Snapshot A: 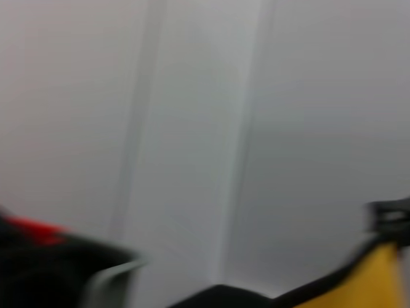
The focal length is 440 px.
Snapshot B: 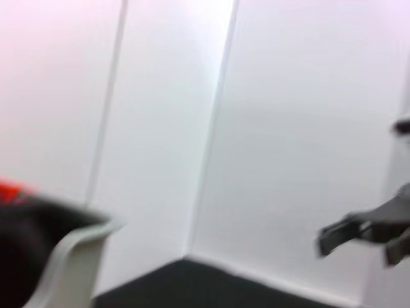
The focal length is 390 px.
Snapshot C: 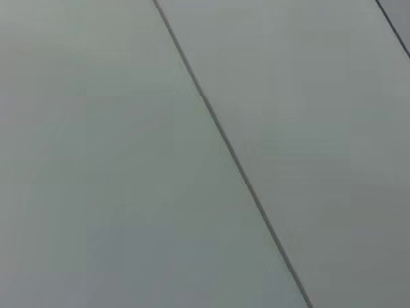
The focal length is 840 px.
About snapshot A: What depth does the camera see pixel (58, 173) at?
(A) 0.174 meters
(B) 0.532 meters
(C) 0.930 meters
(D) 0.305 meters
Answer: B
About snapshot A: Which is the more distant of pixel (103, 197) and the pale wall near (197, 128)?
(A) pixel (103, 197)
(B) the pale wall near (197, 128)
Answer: B
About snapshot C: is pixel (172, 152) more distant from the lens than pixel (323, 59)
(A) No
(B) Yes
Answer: A
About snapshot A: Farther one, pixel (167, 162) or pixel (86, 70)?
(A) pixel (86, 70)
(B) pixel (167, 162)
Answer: B
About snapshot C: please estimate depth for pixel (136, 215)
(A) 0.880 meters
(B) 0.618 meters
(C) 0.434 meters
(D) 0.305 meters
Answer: B
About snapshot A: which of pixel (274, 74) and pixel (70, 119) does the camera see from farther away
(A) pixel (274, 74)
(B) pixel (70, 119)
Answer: A
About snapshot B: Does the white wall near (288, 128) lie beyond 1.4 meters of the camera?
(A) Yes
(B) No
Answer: B
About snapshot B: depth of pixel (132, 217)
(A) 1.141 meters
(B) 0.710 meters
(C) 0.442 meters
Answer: B
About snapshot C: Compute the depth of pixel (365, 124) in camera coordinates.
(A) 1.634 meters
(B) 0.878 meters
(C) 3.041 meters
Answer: B
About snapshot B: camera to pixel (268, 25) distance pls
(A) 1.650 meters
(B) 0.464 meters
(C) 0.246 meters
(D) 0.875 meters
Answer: D
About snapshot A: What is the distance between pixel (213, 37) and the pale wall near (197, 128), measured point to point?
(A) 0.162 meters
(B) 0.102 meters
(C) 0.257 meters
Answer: A
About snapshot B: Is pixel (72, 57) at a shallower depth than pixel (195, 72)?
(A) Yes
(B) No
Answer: A
